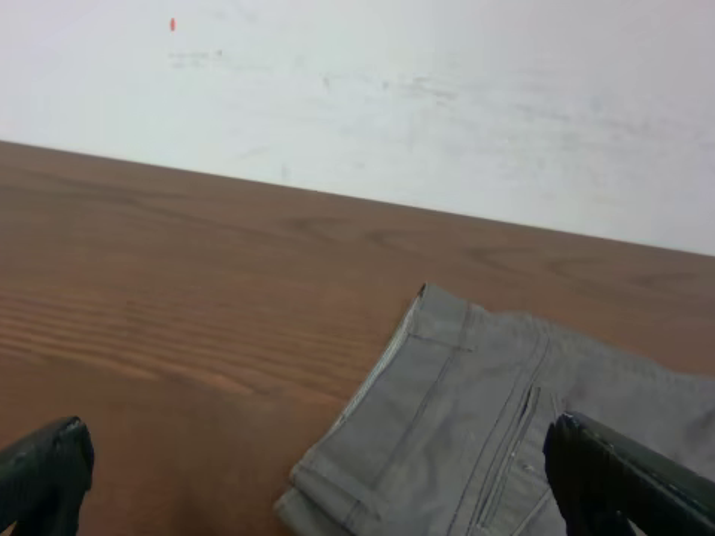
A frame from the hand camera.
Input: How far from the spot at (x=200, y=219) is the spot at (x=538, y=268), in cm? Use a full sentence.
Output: The real-world distance between the spot at (x=538, y=268) and the spot at (x=200, y=219) is approximately 37.0 centimeters.
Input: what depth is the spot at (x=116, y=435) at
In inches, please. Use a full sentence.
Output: Measured from the camera, the spot at (x=116, y=435) is 10.6 inches away.
